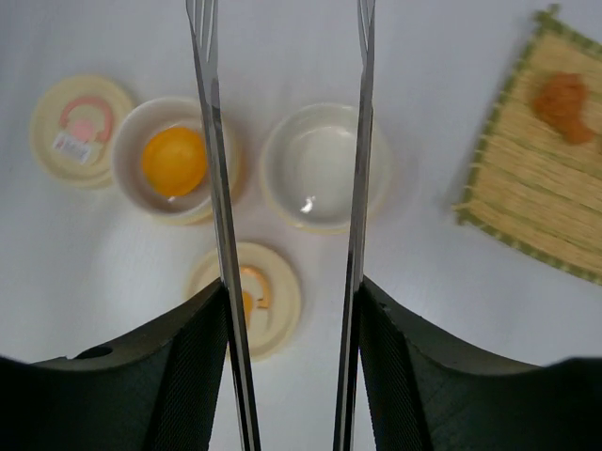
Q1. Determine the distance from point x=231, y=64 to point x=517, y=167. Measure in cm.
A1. around 30.1 centimeters

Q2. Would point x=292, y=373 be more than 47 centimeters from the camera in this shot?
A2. no

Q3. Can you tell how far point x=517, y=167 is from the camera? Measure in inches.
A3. around 13.6 inches

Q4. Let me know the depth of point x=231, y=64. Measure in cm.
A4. around 37.9 centimeters

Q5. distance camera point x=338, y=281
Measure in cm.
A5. around 36.0 centimeters

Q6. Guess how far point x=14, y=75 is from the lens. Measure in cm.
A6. around 39.4 centimeters

